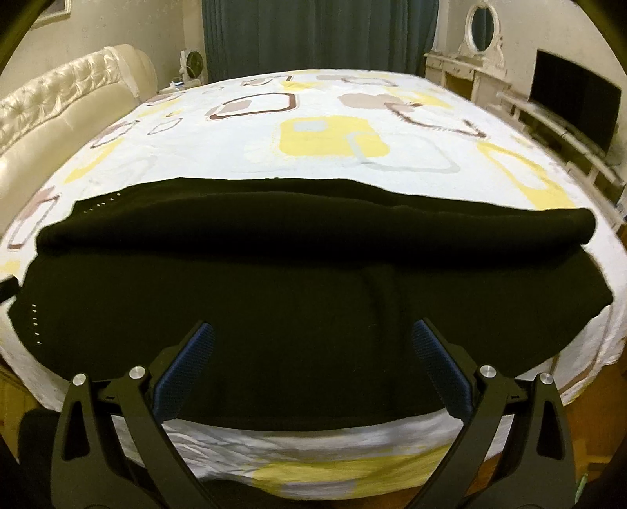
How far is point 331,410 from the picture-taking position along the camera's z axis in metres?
0.119

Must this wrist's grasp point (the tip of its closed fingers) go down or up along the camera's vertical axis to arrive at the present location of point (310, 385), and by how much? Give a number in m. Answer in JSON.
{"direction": "down", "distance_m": 0.043}

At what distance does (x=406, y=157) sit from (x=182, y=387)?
0.371 meters

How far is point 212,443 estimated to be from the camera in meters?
0.105

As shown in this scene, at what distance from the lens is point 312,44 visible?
1951 millimetres

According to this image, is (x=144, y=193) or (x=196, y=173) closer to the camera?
(x=144, y=193)

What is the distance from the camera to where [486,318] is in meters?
0.152

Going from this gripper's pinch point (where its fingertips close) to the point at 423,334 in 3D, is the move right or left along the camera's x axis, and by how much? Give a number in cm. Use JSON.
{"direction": "right", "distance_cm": 4.9}

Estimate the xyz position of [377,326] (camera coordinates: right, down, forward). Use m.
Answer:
(0.043, 0.049, 0.152)

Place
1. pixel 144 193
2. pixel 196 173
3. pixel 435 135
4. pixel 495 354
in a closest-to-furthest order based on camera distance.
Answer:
pixel 495 354 → pixel 144 193 → pixel 196 173 → pixel 435 135

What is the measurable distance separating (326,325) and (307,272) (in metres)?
0.046

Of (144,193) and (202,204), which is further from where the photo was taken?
(144,193)

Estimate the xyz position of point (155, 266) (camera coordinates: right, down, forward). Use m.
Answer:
(-0.142, 0.012, 0.184)

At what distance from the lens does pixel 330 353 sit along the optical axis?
0.142 meters

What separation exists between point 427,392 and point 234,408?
12.0 centimetres

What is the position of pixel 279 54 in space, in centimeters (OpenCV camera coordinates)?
(-37.8, -223.0, 201.1)

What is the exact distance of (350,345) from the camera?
0.475 feet

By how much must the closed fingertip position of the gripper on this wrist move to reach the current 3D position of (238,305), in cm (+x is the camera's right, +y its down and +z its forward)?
(-5.5, 0.2, 3.6)

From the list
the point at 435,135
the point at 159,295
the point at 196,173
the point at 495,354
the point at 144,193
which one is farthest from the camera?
the point at 435,135

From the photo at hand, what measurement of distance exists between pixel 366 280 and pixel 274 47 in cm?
294.9

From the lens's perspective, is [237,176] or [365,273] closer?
[365,273]

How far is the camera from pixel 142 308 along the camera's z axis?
0.521ft

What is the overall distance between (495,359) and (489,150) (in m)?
0.440

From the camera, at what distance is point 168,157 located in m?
0.370

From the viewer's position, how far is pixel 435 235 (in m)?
0.178

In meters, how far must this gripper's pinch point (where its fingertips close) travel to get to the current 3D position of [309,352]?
0.030

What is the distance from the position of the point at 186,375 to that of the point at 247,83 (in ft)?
4.016
